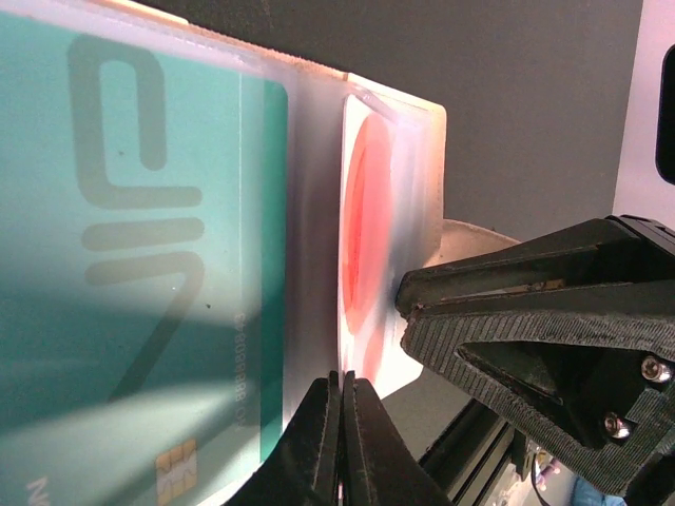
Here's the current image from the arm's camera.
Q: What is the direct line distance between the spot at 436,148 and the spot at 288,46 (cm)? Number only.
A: 6.8
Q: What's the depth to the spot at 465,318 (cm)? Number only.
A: 11.4
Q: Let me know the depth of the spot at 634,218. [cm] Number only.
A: 16.6
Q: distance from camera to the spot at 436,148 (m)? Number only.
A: 0.144
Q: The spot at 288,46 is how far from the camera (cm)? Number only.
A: 9.5
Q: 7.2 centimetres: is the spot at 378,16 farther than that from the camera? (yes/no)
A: Yes.
